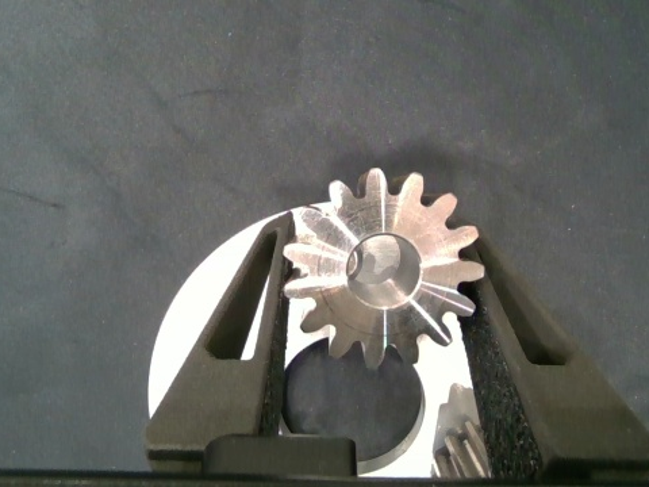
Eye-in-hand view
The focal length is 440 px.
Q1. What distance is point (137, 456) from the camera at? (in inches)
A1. 6.3

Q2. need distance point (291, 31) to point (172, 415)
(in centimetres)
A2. 12.3

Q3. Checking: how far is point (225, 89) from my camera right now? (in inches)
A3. 5.7

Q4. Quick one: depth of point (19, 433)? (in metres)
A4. 0.161

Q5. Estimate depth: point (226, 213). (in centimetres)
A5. 15.0

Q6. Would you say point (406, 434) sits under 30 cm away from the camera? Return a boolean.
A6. True

